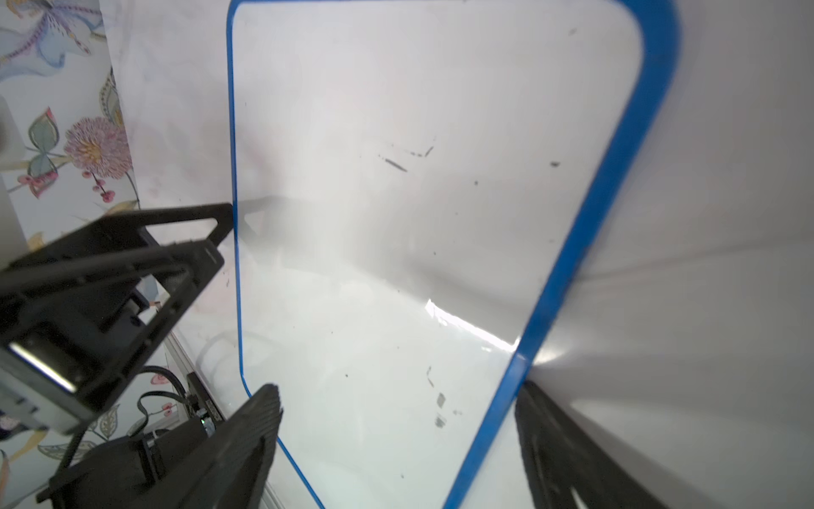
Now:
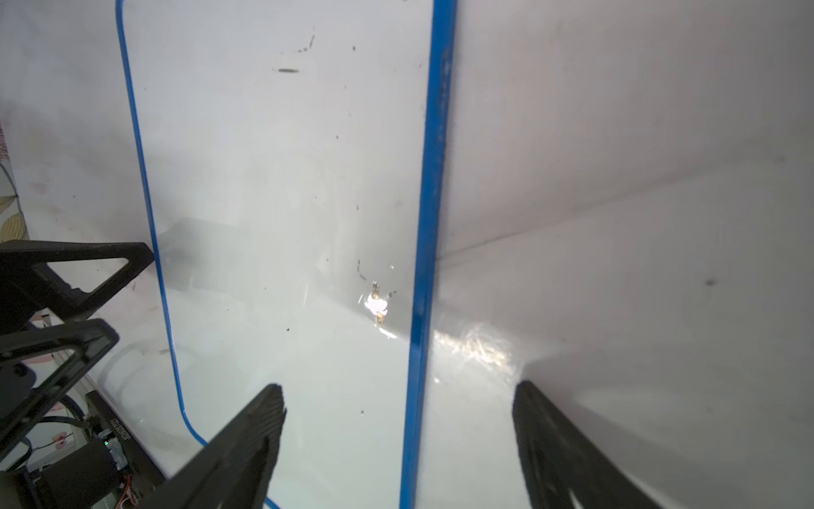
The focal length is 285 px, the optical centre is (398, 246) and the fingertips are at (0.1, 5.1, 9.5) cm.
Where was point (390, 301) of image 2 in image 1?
[497, 305]
